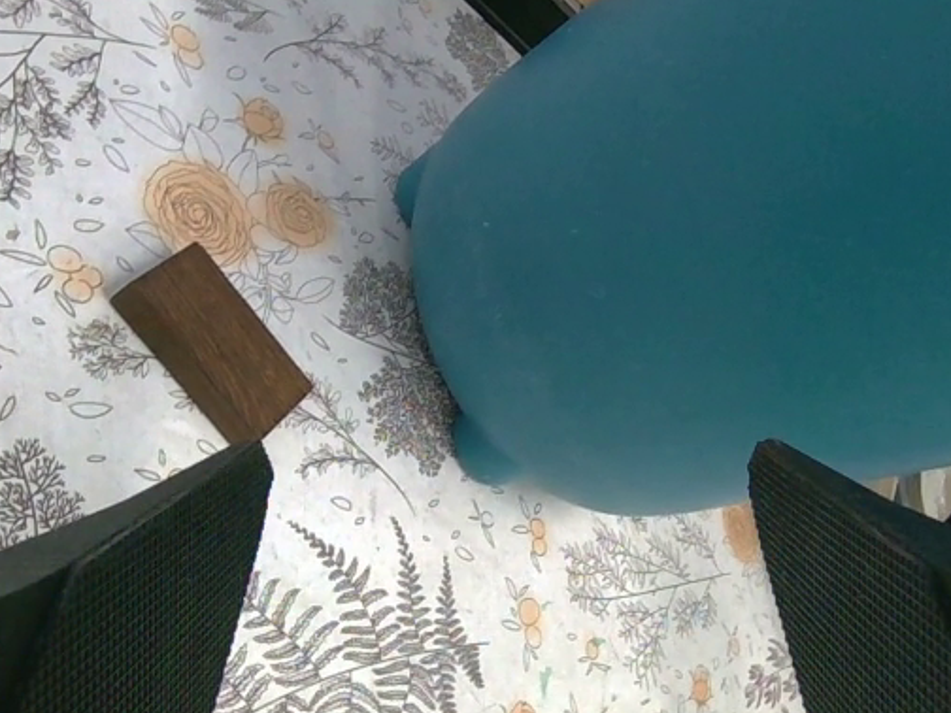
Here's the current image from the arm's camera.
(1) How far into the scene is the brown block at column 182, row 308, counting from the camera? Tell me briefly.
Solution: It's roughly 24.2 centimetres from the lens.
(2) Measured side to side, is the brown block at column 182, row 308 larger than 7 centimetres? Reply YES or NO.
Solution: NO
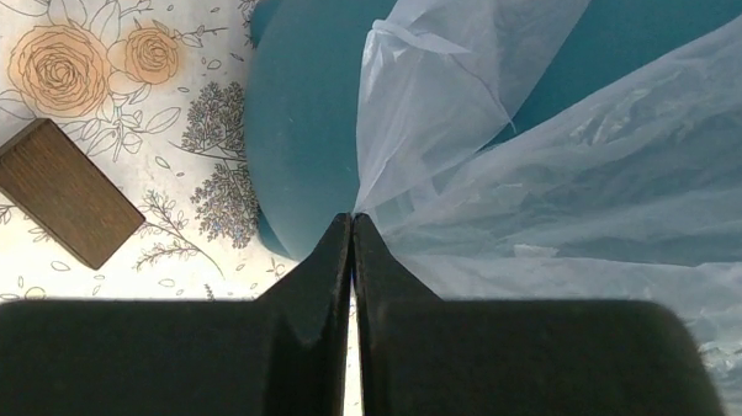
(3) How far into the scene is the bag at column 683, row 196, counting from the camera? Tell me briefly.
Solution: It's roughly 12.9 centimetres from the lens.
